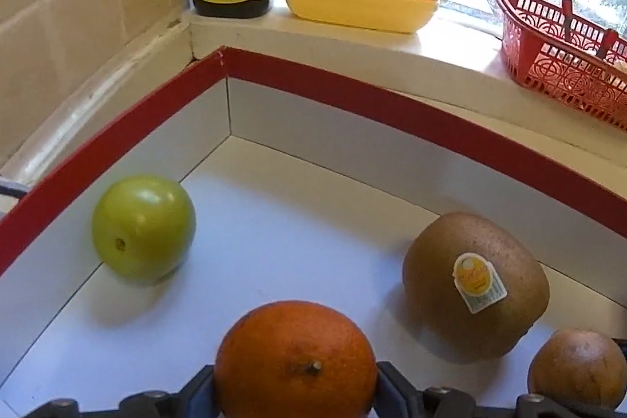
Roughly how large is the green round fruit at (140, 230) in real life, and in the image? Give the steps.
Real span ≈ 4.9 cm
Edge pixels: (128, 281), (155, 176)
Span in the image = √((155 - 128)² + (281 - 176)²) = 108 px
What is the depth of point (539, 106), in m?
0.33
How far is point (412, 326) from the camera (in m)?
0.20
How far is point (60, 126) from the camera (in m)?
0.24
